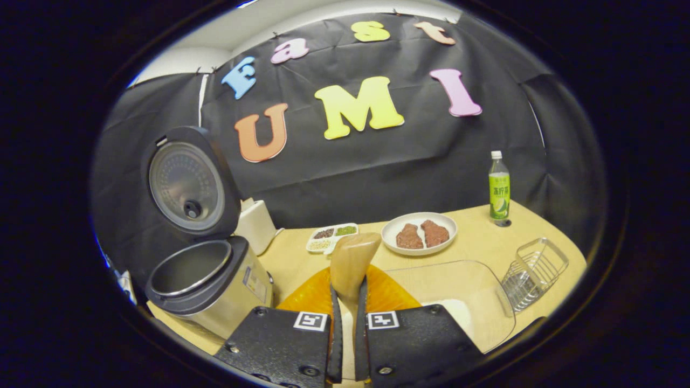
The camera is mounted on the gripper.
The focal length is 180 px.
**Estimate the camera's range to the white box at pixel x=259, y=223.
a: 30.0 cm
b: 56.3 cm
c: 105.7 cm
d: 16.0 cm**
b

**What distance is the wooden spoon at pixel x=354, y=257 from the camera at?
a: 20.9 cm
b: 9.6 cm**
b

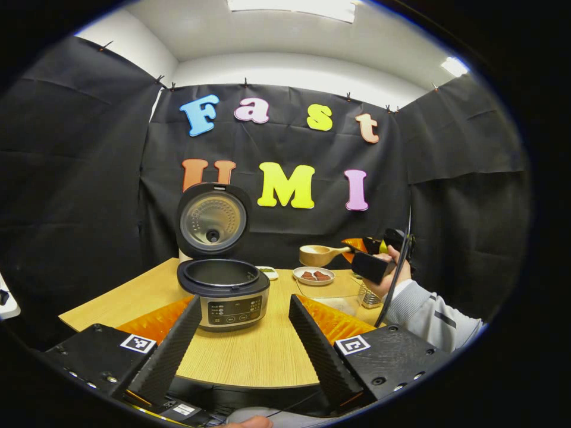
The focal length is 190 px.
**Estimate the camera's range to the point at x=279, y=160.
a: 230.5 cm
b: 444.8 cm
c: 61.9 cm
d: 119.5 cm**
d

**What distance is the open rice cooker at pixel x=225, y=291 from the camera at?
a: 18.1 cm
b: 37.5 cm**
b

